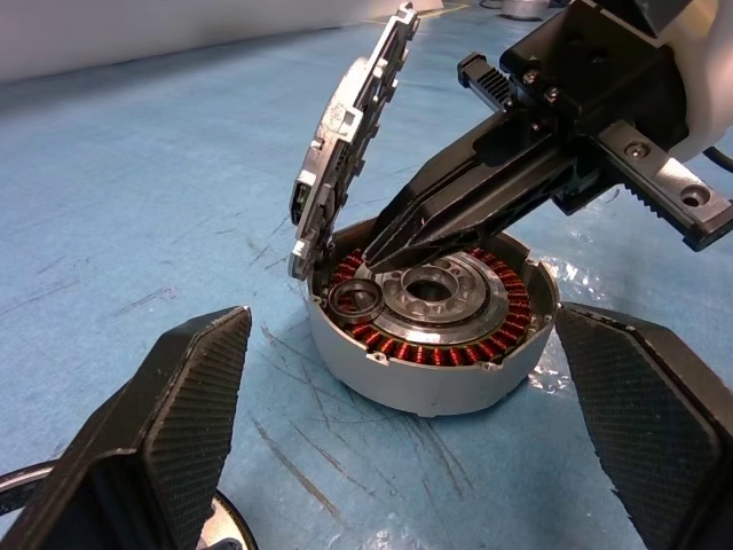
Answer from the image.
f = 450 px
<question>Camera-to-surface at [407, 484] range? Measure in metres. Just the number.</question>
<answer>0.136</answer>
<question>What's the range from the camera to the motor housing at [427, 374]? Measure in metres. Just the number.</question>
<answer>0.135</answer>
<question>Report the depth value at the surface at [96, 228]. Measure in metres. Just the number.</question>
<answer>0.245</answer>
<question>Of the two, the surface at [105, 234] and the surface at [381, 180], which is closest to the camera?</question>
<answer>surface at [105, 234]</answer>
